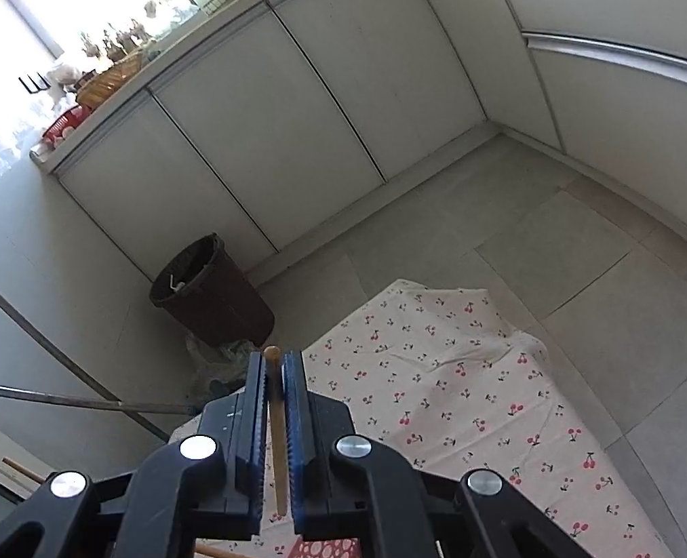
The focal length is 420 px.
point (146,28) camera distance	1304 mm
depth reading for point (351,30)	996 mm
3D dist point (146,28) to point (338,337)	1480 mm
